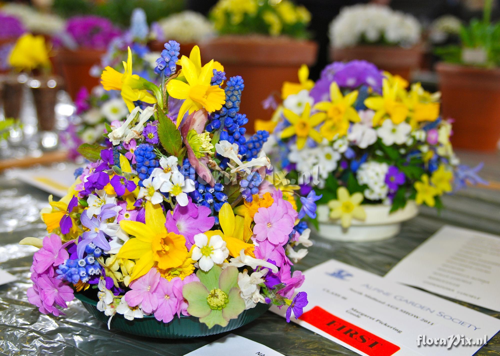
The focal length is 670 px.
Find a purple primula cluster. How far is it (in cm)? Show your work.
Position in the image: (160, 295)
Edges: (125, 293), (183, 297)
Size in pixels = √((183 − 125)² + (297 − 293)²) = 58 px
Actual size ≈ 4.2 cm
Depth = focal length × actual size / size in pixels = 670 × 4.2 / 58 = 48.5 cm
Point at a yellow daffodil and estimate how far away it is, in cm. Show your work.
Position in the image: (152, 243)
Edges: (137, 221), (169, 267)
Size in pixels = √((169 − 137)² + (267 − 221)²) = 56 px
Actual size ≈ 4.1 cm
Depth = focal length × actual size / size in pixels = 670 × 4.1 / 56 = 49.1 cm
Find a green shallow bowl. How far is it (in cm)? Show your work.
Position in the image: (173, 326)
Edges: (85, 308), (262, 314)
Size in pixels = √((262 − 85)² + (314 − 308)²) = 177 px
Actual size ≈ 13.6 cm
Depth = focal length × actual size / size in pixels = 670 × 13.6 / 177 = 51.5 cm
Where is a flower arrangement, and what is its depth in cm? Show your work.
Position in the image: (173, 208)
Edges: (125, 317), (235, 76)
Size in pixels = √((235 − 125)² + (317 − 76)²) = 265 px
Actual size ≈ 19.9 cm
Depth = focal length × actual size / size in pixels = 670 × 19.9 / 265 = 50.3 cm
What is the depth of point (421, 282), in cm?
66.6
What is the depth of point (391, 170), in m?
0.732
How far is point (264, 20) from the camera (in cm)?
128.9
